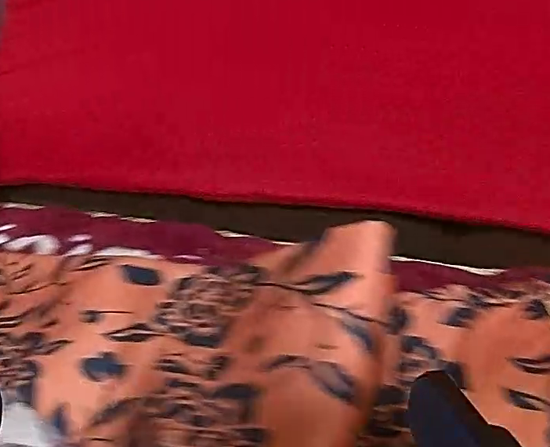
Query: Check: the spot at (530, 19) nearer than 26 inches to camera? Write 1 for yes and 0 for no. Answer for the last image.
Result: 1
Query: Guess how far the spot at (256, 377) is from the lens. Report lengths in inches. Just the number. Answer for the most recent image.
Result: 7.8
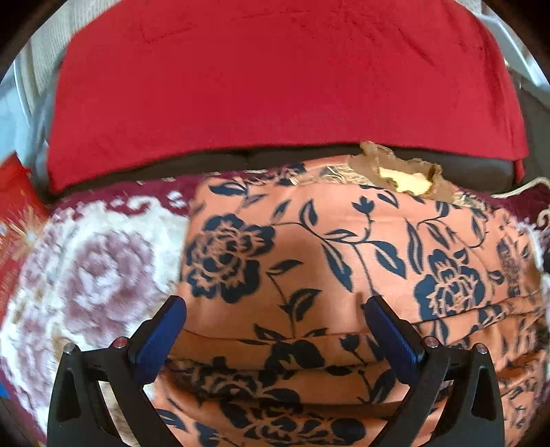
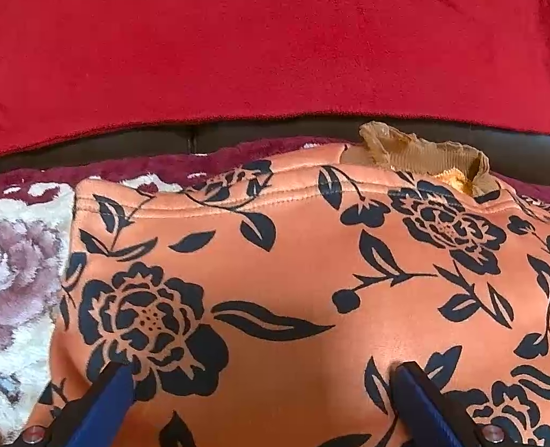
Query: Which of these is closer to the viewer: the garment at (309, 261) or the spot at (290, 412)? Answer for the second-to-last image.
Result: spot at (290, 412)
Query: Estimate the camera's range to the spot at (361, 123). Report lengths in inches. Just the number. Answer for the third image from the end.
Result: 13.9
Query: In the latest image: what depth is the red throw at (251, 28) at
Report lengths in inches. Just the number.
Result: 12.9
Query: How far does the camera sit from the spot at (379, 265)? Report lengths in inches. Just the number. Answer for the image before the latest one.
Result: 5.2
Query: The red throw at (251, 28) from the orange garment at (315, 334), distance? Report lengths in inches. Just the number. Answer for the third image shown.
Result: 13.4
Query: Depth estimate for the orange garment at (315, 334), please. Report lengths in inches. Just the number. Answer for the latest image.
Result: 4.7
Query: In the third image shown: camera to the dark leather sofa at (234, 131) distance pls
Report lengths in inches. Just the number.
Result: 13.7
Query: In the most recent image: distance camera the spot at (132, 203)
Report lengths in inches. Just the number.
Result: 6.8
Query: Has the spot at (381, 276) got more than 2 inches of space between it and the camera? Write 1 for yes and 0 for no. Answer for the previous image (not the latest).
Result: 1
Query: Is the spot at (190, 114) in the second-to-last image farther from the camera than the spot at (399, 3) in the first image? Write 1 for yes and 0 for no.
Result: 0
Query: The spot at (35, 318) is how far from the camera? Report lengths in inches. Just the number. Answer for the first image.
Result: 11.1
